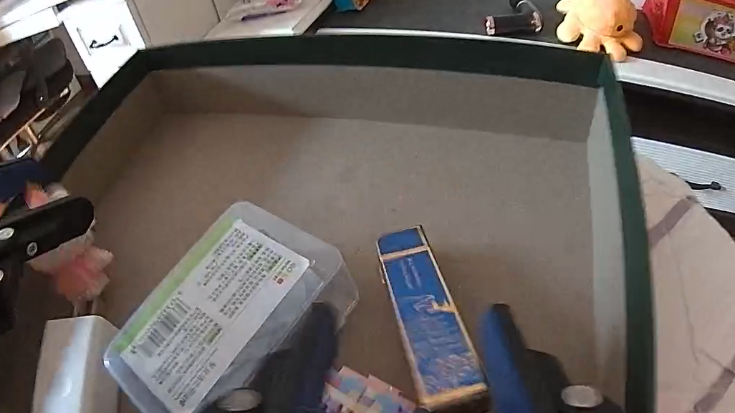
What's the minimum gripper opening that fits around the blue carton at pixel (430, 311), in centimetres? about 2.1 centimetres
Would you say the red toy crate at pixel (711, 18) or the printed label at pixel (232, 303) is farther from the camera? the red toy crate
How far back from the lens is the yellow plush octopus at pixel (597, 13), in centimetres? about 79.0 centimetres
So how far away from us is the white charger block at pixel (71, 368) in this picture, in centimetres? about 13.5 centimetres
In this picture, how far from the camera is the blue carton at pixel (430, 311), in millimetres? about 145 millimetres
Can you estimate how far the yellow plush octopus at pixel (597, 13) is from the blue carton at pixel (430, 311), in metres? about 0.866 metres
